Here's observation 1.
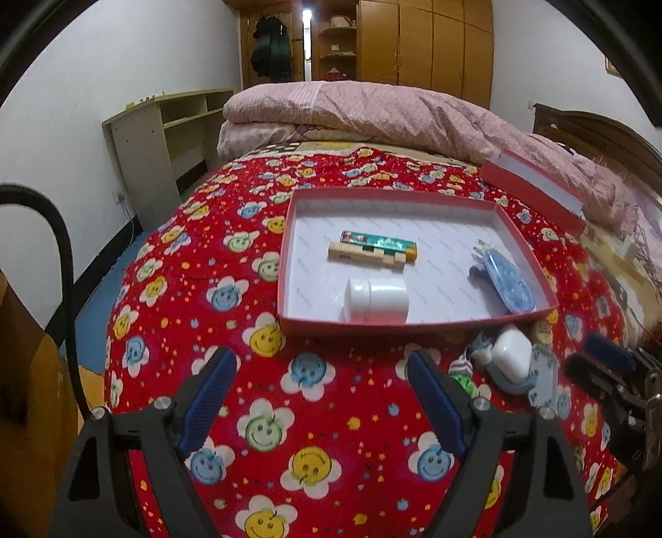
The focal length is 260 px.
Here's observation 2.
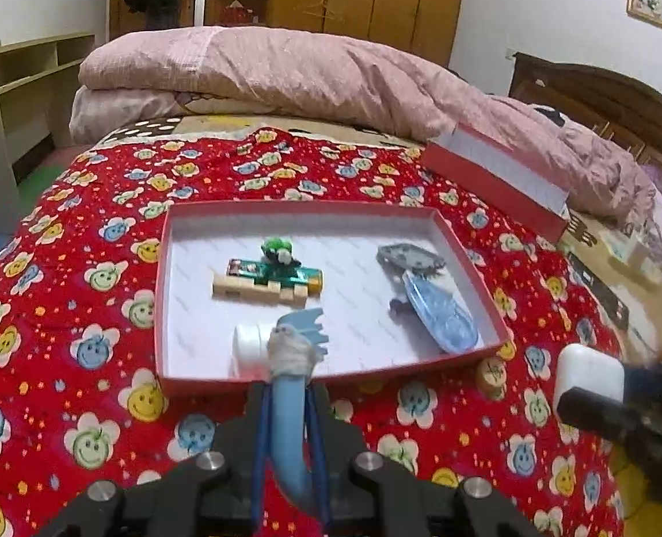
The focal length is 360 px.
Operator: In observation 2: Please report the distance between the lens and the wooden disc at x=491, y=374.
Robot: Relative to the camera, the wooden disc at x=491, y=374 sits at a depth of 27.2 cm.
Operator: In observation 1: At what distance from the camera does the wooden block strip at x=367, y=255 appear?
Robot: Measured from the camera, the wooden block strip at x=367, y=255 is 23.8 cm away.
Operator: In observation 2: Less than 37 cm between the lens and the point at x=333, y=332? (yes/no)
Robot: Yes
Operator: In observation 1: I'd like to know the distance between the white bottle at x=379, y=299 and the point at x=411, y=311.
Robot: The actual distance between the white bottle at x=379, y=299 and the point at x=411, y=311 is close to 5.5 cm.
